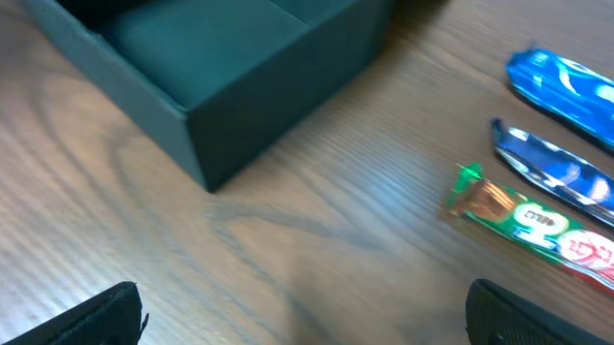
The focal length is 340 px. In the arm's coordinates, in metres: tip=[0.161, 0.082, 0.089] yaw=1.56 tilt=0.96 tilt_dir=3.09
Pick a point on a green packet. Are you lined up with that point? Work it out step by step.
Green packet: pixel (550, 233)
Spot straight below the gripper: (286, 342)
Error right in the picture ≈ 0.158 m
Error up in the picture ≈ 0.061 m
Picture right, in the arm's axes = (cos(yaw), sin(yaw)) = (cos(1.56), sin(1.56)) = (0.011, 1.000)
Picture up, in the arm's axes = (-sin(yaw), cos(yaw)) = (-1.000, 0.011)
Move = error right * picture right + error up * picture up = 0.158 * (0.011, 1.000) + 0.061 * (-1.000, 0.011) = (-0.059, 0.159) m
New position = tip + move = (0.161, 0.082) + (-0.059, 0.159) = (0.102, 0.241) m
Length of the move = sqrt((-0.059)^2 + 0.159^2) = 0.170 m
Lined up (within 0.02 m)? 0.170 >= 0.02, so no
